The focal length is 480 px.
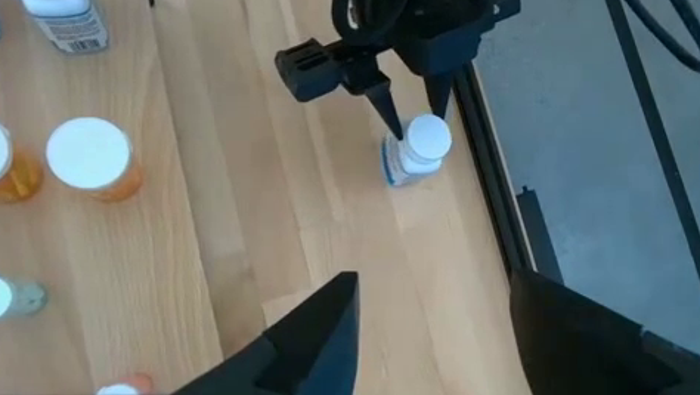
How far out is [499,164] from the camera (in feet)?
1.563

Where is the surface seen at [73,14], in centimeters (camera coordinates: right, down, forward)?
(-18.0, -12.0, 33.2)

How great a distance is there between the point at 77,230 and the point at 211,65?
0.183m

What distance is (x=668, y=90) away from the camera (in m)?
1.653

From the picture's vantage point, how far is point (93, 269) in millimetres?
353

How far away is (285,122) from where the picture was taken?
454mm

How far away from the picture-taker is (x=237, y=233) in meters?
0.425

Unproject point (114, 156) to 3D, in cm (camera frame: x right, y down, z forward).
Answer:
(-14.4, -2.5, 30.8)

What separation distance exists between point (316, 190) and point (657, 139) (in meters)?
1.617

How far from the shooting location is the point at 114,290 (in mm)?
353

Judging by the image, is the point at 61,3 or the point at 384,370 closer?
the point at 61,3

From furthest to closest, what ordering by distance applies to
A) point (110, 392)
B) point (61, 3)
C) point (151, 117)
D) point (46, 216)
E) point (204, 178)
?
1. point (204, 178)
2. point (151, 117)
3. point (46, 216)
4. point (61, 3)
5. point (110, 392)

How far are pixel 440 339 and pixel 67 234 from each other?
32.1cm

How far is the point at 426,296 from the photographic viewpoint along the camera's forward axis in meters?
0.452

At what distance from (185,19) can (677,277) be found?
170.9 cm

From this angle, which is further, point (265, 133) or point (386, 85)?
point (265, 133)

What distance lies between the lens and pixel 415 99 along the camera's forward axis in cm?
48.9

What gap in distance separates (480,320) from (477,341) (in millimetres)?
20

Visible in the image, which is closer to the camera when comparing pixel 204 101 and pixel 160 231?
pixel 160 231

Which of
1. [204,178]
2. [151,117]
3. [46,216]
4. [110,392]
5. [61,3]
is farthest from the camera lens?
[204,178]

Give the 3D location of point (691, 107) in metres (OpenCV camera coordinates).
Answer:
(1.262, -0.334, 1.666)

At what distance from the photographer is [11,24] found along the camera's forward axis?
37.2cm

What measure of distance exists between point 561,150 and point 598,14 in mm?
547
